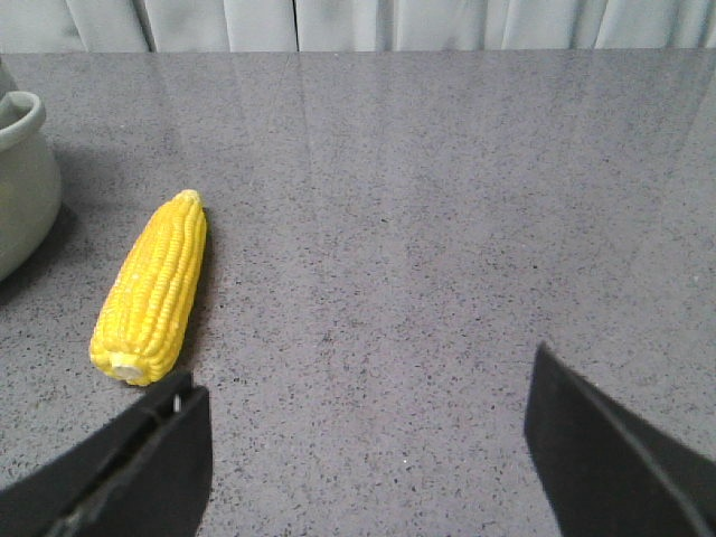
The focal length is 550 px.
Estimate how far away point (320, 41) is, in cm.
72.5
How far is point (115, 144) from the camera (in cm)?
56.2
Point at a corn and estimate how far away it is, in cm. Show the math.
Position in the image: (138, 336)
Edge pixels: (119, 273), (192, 297)
Apparent size = sqrt((192 - 119)^2 + (297 - 273)^2) = 77 px
Real size ≈ 4.8 cm
Distance = focal length * real size / apparent size = 550 * 4.8 / 77 = 34.3 cm
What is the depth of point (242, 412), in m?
0.329
